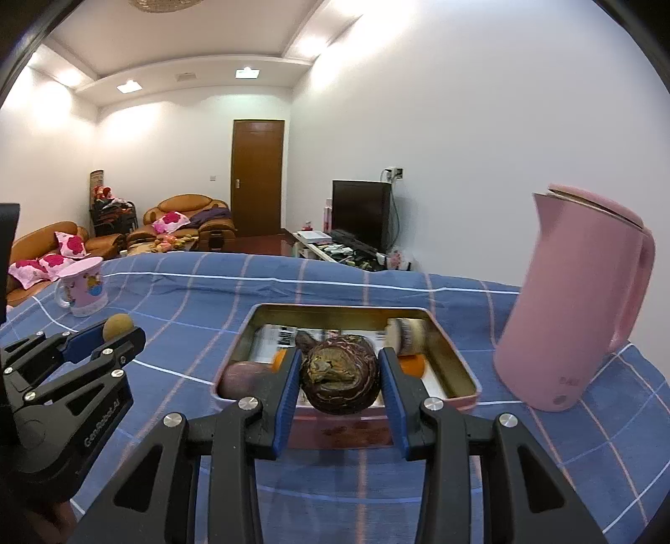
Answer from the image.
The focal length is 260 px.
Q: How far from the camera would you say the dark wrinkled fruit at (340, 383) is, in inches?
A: 4.0 in
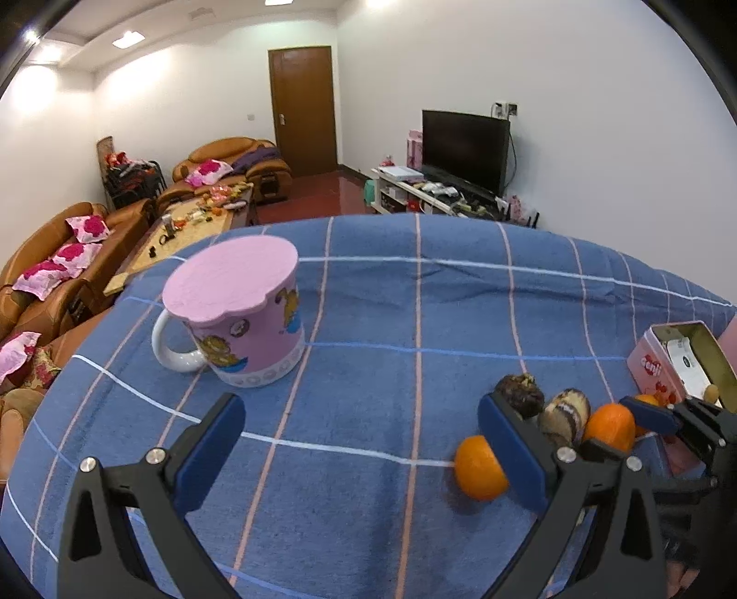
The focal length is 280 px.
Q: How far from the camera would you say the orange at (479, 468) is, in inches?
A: 4.9 in
